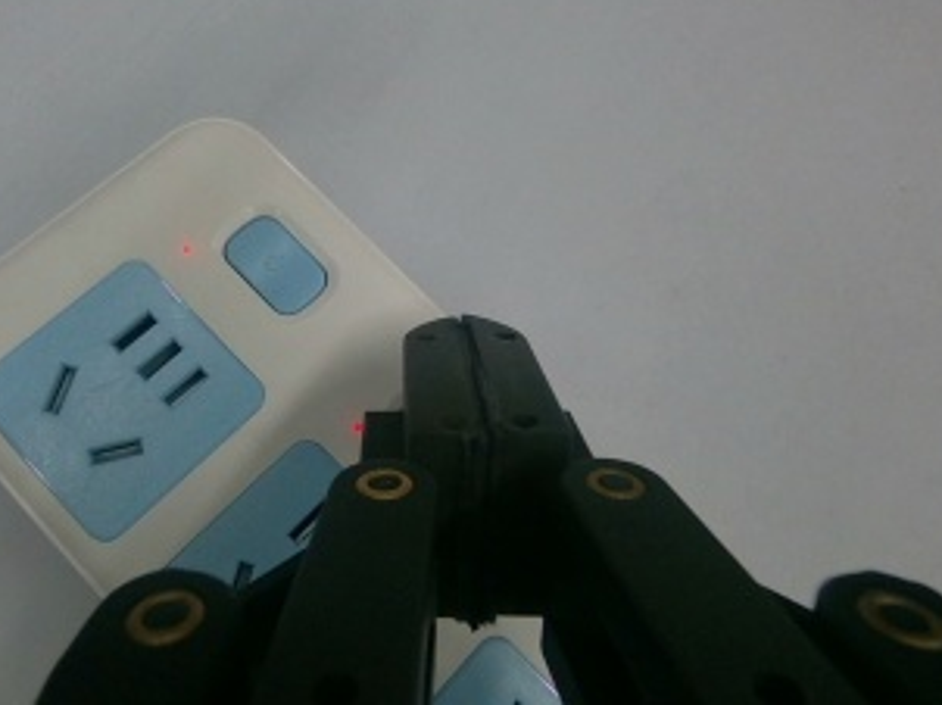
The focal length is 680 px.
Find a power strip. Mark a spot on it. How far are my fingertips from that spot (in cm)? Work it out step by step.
Where the fingertips would meet: pixel (454, 376), depth ≈ 11.4 cm
Power strip: pixel (160, 360), depth ≈ 11.1 cm
Forward = object depth - fingertip depth = 11.1 - 11.4 = -0.3 cm
Right of the fingertips ≈ -4.8 cm
Down from the fingertips ≈ -0.3 cm
Straight-line distance = √(forward² + right² + down²) = √((-0.3)² + (-4.8)² + (-0.3)²) = 4.8 cm
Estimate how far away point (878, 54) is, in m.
0.184
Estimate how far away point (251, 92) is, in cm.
15.9
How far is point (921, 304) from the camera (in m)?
0.164
